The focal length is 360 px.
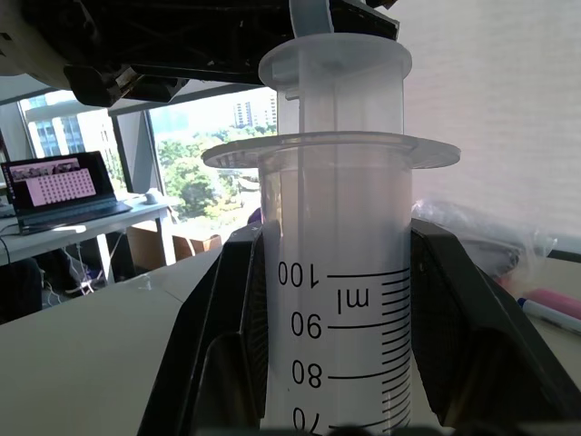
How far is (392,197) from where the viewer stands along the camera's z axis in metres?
0.079

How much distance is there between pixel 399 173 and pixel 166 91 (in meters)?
0.091

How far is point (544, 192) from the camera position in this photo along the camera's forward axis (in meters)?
0.649

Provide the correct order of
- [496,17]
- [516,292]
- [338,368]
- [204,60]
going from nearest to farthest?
1. [338,368]
2. [204,60]
3. [516,292]
4. [496,17]

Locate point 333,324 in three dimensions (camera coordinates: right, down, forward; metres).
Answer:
(0.010, 0.023, 0.076)

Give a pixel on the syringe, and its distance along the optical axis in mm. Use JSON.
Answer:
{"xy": [339, 273], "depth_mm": 76}

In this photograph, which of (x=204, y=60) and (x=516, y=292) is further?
(x=516, y=292)

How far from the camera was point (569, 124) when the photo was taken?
1.937ft

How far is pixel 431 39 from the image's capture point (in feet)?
2.276

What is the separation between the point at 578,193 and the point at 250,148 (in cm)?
74.2

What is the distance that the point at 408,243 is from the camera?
8.3 centimetres

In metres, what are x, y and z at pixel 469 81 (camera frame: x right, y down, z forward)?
(0.347, -0.259, 0.669)

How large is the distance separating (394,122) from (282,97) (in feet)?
0.092

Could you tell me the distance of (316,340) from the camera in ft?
0.254

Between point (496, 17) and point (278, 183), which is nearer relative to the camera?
point (278, 183)

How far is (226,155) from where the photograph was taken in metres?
0.086

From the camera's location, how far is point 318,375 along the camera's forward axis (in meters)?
0.078

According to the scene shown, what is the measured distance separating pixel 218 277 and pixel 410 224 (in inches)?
1.84
